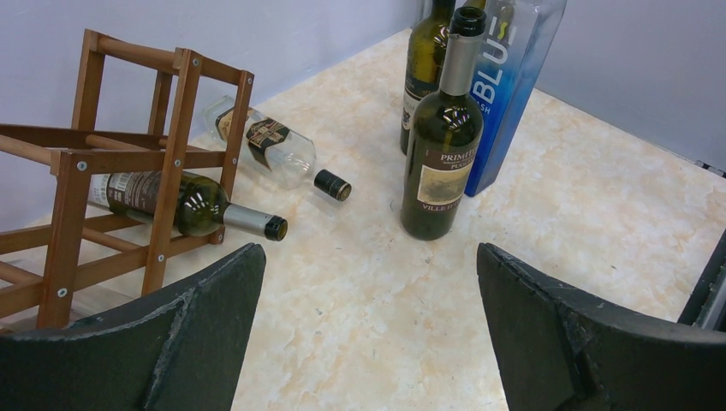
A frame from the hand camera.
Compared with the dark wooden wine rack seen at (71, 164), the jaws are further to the right in the image.
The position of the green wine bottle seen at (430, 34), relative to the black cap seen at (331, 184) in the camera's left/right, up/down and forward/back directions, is 0.126 metres right, 0.180 metres up and 0.060 metres back.
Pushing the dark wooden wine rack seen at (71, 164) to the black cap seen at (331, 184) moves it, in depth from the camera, farther
